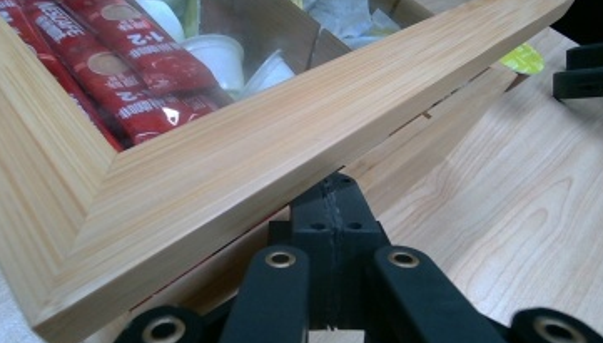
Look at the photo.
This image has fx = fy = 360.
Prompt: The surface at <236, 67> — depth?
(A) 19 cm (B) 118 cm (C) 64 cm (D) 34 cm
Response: (A)

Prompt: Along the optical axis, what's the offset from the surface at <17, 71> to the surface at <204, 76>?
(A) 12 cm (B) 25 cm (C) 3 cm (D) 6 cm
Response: (D)

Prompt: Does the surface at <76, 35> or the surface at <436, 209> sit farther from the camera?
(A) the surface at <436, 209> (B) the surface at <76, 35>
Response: (A)

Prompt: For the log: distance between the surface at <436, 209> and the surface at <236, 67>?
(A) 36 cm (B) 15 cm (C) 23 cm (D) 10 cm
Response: (B)

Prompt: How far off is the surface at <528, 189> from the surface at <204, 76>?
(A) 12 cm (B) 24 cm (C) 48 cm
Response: (B)

